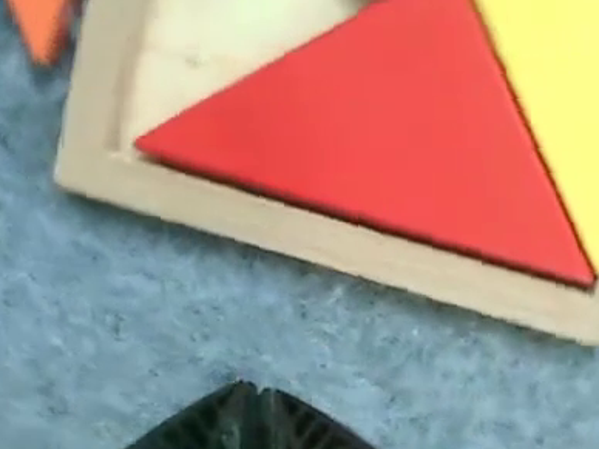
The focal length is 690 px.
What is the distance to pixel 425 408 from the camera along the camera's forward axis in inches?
6.11

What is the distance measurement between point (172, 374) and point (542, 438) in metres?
0.09

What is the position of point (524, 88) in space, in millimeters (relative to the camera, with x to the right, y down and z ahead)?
(41, -25, 130)

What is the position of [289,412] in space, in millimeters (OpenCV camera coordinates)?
(-2, 32, 116)

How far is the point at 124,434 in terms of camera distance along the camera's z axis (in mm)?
163

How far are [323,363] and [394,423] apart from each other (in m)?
0.02

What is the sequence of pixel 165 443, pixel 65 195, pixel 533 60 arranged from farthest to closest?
pixel 65 195 → pixel 533 60 → pixel 165 443

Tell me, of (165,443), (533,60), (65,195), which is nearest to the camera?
(165,443)

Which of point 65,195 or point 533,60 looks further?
point 65,195

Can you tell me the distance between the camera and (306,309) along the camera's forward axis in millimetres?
152

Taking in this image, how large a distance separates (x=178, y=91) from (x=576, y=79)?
2.96 inches

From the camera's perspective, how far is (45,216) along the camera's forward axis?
0.497 feet

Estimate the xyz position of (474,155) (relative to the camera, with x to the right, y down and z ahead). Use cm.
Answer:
(3.3, -1.3, 13.3)

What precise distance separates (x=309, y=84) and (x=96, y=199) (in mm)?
53

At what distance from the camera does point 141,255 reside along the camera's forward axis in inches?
5.99

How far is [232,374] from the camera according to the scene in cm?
15.7

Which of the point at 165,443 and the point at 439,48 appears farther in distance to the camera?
the point at 439,48

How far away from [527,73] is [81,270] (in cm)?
10.0

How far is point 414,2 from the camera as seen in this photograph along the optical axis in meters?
0.13

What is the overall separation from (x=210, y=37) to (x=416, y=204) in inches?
2.02

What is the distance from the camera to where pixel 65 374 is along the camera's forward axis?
0.16 m

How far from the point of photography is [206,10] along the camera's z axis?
0.448ft
